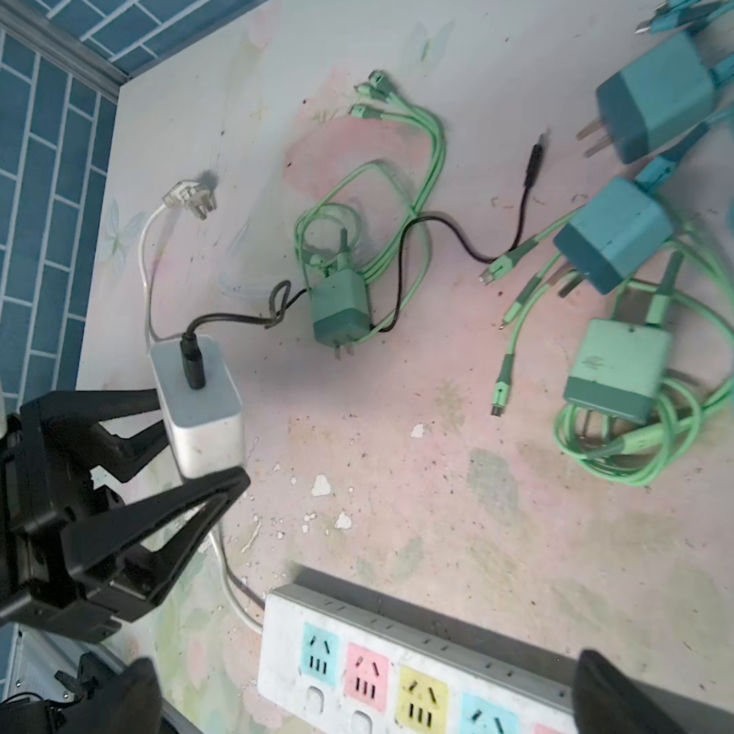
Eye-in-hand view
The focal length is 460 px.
- the plug at (x=616, y=232) offset left or right of the fingertips: 0.138m to the right
- the plug at (x=616, y=232) forward separation from fingertips along the approach axis: 0.192m
- required vertical fingertip shift to the plug at (x=616, y=232), wrist frame: 0.060m up
